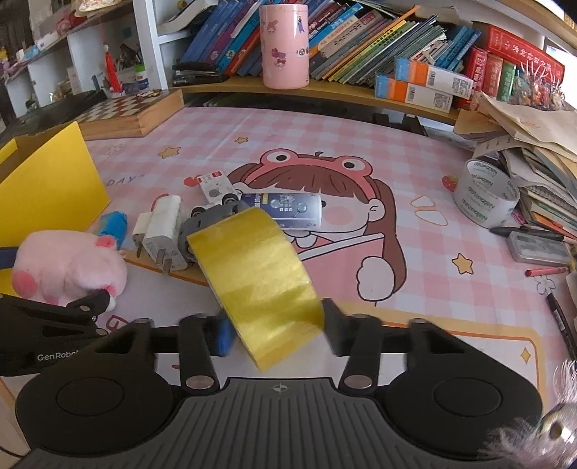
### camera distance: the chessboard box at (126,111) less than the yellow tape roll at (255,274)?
nope

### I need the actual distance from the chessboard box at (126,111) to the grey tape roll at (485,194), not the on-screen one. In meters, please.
0.570 m

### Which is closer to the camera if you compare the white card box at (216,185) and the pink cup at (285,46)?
the white card box

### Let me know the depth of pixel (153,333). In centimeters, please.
8.1 cm

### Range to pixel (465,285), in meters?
0.196 m

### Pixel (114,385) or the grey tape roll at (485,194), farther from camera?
the grey tape roll at (485,194)

